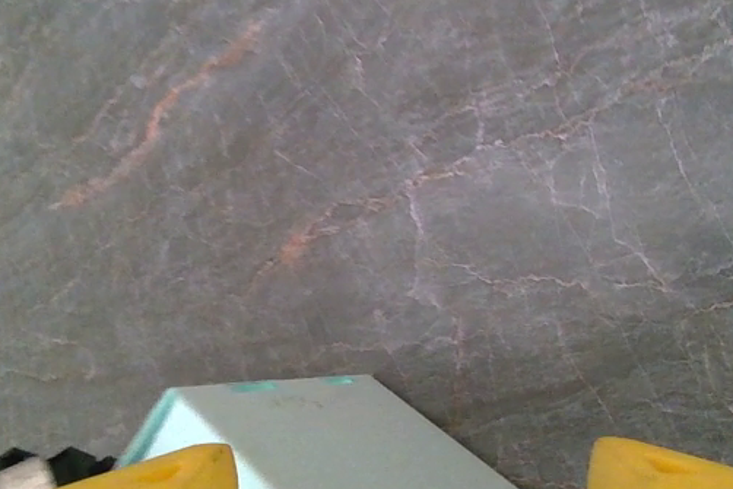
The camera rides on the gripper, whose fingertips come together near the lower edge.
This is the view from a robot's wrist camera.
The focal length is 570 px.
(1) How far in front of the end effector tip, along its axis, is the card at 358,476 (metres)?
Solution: 0.038 meters
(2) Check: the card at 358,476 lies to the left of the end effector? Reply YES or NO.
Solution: YES
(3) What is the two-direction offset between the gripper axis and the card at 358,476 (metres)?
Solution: left: 0.013 meters, then down: 0.044 meters
